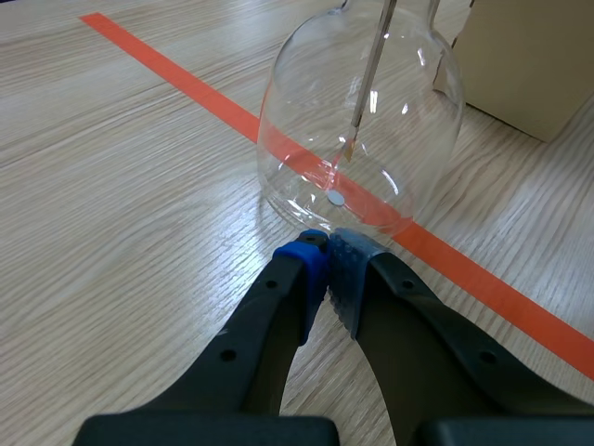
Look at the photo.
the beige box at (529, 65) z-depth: 250 millimetres
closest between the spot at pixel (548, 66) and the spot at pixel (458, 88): The spot at pixel (458, 88)
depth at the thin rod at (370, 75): 137 millimetres
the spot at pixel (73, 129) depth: 230 millimetres
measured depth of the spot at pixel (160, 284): 169 millimetres
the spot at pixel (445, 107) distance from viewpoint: 152 millimetres
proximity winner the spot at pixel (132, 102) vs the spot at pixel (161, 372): The spot at pixel (161, 372)
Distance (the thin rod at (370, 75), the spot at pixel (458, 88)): 46 millimetres
